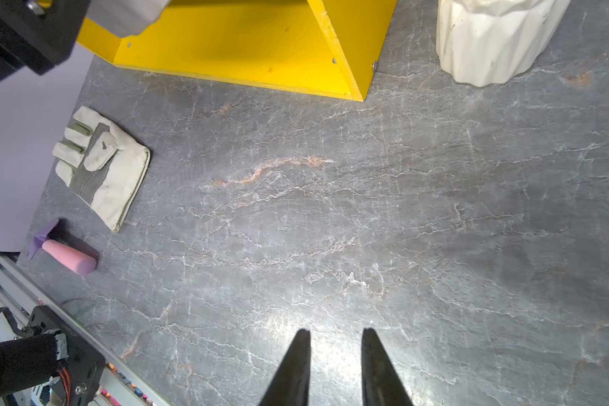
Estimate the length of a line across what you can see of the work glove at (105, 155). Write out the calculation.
Actual span ≈ 13.0 cm
Edges: (80, 197), (122, 130)
Apparent span = √((122 − 80)² + (197 − 130)²) = 79 px
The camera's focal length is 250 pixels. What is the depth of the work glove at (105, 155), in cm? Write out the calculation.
Distance = focal length × actual span / apparent span = 250 × 13.0 / 79 = 41.1 cm
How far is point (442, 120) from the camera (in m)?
0.233
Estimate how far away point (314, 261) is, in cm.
25.3
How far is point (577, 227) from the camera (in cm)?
18.5
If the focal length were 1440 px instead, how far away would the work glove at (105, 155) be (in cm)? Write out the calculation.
Distance = focal length × actual span / apparent span = 1440 × 13.0 / 79 = 237.0 cm
